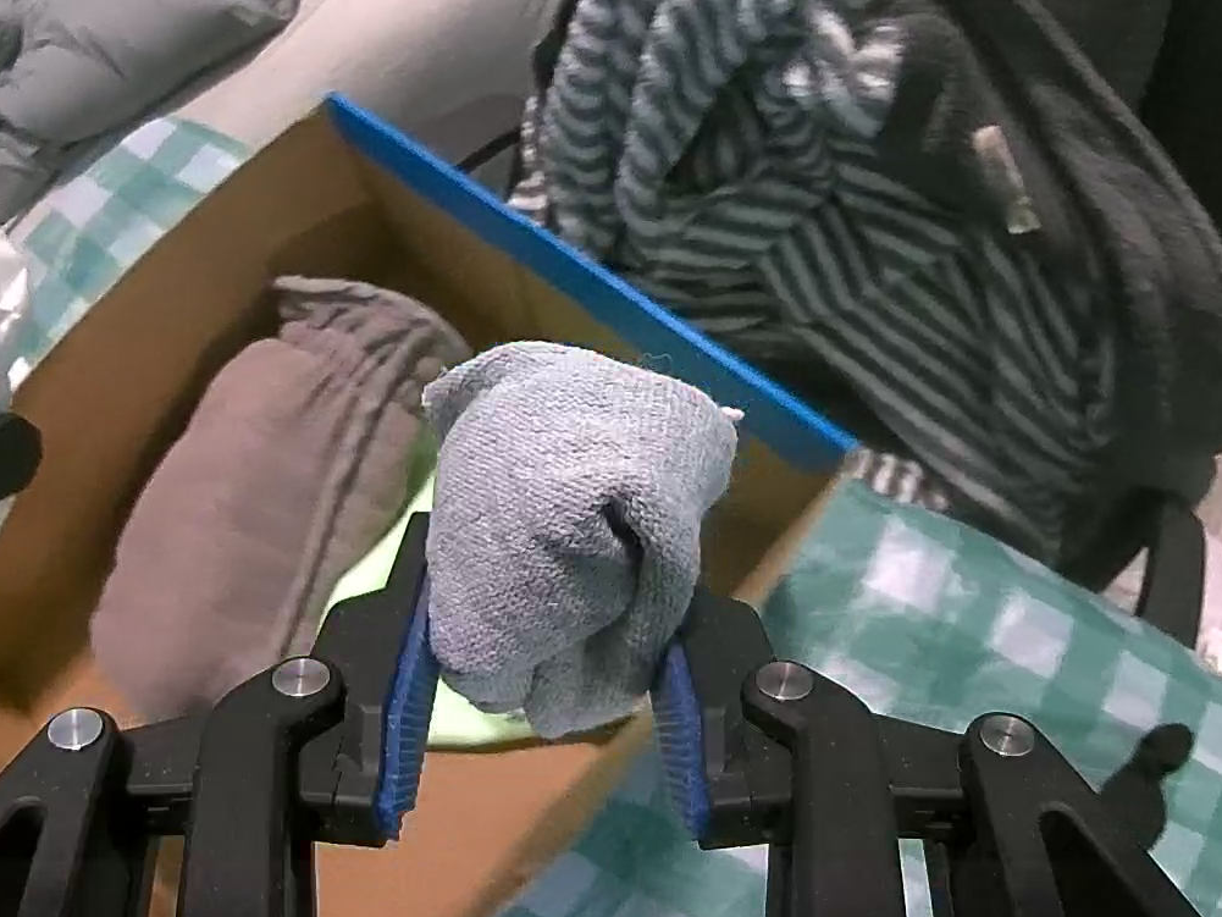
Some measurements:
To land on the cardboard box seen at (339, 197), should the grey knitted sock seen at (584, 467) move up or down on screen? up
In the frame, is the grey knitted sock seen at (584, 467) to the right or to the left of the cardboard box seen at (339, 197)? right
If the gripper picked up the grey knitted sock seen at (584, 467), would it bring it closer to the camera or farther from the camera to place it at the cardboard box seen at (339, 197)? farther
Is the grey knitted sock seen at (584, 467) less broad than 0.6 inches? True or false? false
